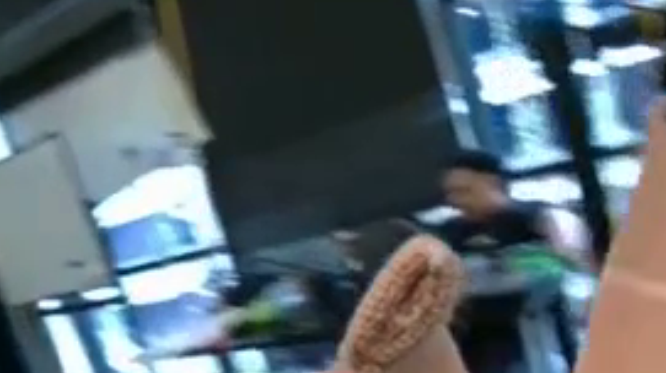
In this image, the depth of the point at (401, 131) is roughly 122.2in.
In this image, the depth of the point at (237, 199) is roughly 136.0in.
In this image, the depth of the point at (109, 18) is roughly 141.0in.
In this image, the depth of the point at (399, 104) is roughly 121.6in.
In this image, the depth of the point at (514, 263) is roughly 91.2in.
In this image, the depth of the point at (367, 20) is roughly 121.3in.
